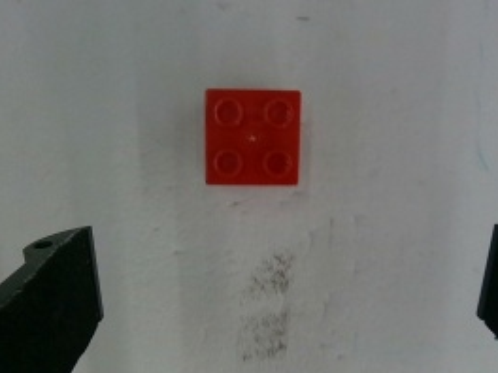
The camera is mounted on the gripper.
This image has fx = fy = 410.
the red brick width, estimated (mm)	30
